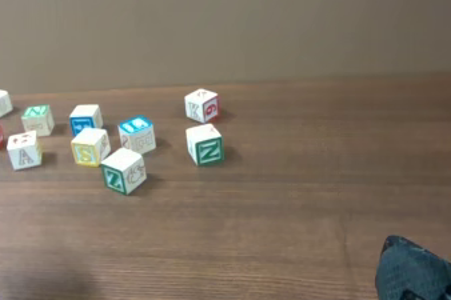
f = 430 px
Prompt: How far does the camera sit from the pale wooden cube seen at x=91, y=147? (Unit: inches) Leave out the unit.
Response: 18.2

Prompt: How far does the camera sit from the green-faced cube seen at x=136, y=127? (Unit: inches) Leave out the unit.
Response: 18.7

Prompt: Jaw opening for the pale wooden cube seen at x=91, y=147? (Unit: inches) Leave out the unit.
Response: 1.6

